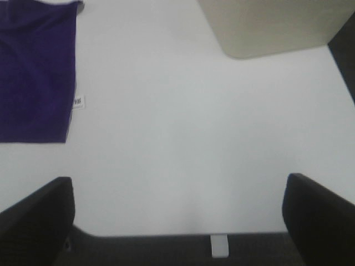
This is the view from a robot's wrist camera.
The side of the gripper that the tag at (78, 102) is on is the left.
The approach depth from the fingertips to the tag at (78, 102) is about 312 millimetres.
